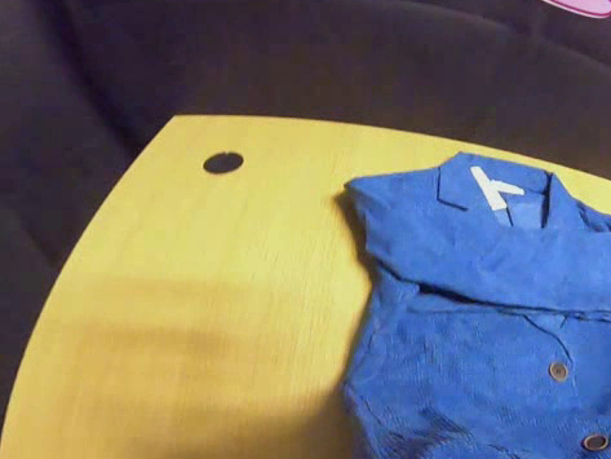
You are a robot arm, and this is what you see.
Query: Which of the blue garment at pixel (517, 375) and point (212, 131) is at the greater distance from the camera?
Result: The farther one is point (212, 131).
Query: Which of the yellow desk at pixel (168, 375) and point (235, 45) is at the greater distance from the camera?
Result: The farther one is point (235, 45).
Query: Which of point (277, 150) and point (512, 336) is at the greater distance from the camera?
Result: The farther one is point (277, 150).
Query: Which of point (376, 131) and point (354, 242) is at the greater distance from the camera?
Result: The farther one is point (376, 131).
